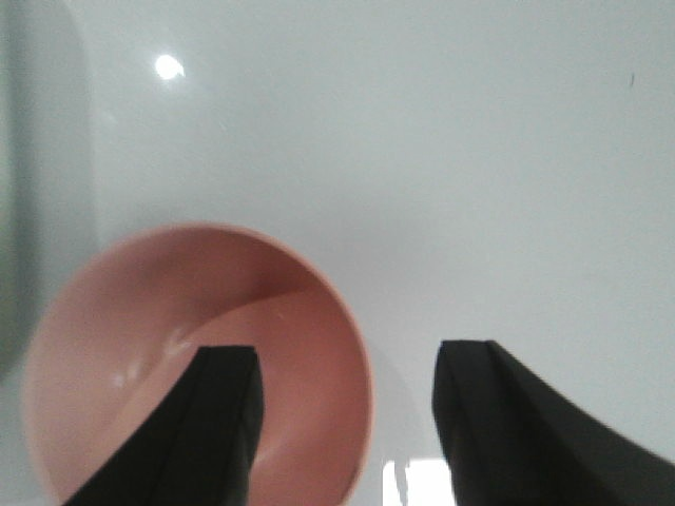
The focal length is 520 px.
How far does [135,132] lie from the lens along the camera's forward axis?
258 millimetres

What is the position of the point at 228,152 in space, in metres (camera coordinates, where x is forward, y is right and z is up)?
(0.256, -0.052, 0.044)

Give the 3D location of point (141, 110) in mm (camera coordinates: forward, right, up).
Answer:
(259, -96, 65)

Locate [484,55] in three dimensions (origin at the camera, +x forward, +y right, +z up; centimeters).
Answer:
(26.2, 7.5, 9.3)

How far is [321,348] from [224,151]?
108 millimetres

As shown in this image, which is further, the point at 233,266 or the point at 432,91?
the point at 432,91

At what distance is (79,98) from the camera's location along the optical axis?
26.1 centimetres

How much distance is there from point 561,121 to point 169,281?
202mm

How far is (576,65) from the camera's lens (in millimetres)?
260

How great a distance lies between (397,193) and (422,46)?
0.076 meters

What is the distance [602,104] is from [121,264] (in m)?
0.237

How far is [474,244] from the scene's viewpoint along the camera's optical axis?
0.253 m

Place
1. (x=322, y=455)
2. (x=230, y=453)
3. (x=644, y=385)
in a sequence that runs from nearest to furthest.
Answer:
(x=230, y=453)
(x=322, y=455)
(x=644, y=385)

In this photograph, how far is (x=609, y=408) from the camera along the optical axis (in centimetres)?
24.3

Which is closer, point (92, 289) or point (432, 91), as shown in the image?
point (92, 289)

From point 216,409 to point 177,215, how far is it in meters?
0.182

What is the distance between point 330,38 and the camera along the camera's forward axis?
0.264 m

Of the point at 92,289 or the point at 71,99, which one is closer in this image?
the point at 92,289

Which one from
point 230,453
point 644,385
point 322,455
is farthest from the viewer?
point 644,385

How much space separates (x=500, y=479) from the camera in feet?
0.242

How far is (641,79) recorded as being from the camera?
259 mm

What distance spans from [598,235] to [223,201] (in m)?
0.182

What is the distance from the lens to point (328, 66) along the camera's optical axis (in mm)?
262
